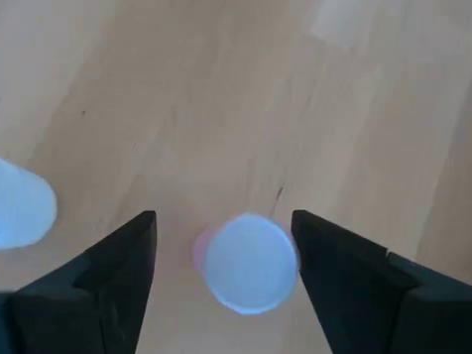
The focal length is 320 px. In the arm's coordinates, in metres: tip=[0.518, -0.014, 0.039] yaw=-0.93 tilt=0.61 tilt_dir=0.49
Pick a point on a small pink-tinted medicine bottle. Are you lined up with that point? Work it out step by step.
Small pink-tinted medicine bottle: pixel (246, 260)
Spot straight below the gripper: (224, 229)
Error right in the image ≈ 0.001 m
Error up in the image ≈ -0.010 m
Image right, in the arm's axes = (cos(yaw), sin(yaw)) = (cos(-0.93), sin(-0.93)) = (0.598, -0.802)
Image up, in the arm's axes = (-sin(yaw), cos(yaw)) = (0.802, 0.598)
Move = error right * image right + error up * image up = 0.001 * (0.598, -0.802) + (-0.010) * (0.802, 0.598) = (-0.007, -0.007) m
Target = tip + move = (0.518, -0.014) + (-0.007, -0.007) = (0.511, -0.021) m
Distance to move = sqrt((-0.007)^2 + (-0.007)^2) = 0.010 m
Lined up (within 0.02 m)? 0.010 < 0.02, so yes
